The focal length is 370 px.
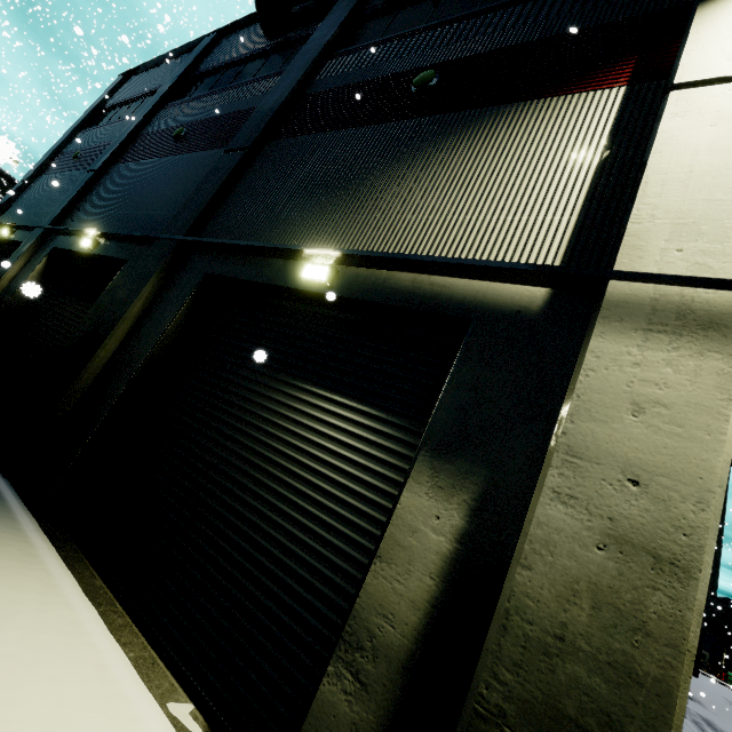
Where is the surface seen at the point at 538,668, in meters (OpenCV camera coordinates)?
(1.05, 1.85, 2.24)

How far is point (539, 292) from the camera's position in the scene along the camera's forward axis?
3.63m

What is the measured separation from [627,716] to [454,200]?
4.89 meters

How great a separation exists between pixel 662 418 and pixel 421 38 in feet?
27.3

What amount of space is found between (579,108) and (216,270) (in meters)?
5.78

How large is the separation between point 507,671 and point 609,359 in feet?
7.51

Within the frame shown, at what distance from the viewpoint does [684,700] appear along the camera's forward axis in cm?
197

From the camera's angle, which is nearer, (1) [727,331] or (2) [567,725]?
(2) [567,725]

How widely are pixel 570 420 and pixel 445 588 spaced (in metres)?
1.60

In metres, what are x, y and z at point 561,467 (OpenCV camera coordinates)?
(1.42, 0.74, 2.67)

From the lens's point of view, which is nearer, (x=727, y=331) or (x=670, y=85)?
(x=727, y=331)

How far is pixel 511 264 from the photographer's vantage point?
11.8 feet

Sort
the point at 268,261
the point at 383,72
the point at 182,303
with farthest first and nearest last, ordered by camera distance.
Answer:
the point at 383,72 > the point at 182,303 > the point at 268,261

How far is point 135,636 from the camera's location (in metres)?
4.01

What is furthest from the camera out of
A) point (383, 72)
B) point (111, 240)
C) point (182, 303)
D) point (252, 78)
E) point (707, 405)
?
point (252, 78)

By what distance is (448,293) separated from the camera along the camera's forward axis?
4082mm

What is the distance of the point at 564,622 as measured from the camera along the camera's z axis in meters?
2.28

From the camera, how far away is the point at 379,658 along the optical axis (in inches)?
109

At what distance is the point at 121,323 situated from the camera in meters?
6.56

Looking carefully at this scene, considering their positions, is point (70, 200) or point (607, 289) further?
point (70, 200)

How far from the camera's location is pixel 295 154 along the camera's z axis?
715 centimetres

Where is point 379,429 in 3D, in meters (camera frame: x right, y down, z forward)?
(0.15, 0.70, 4.05)

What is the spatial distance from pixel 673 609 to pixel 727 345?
1800 millimetres
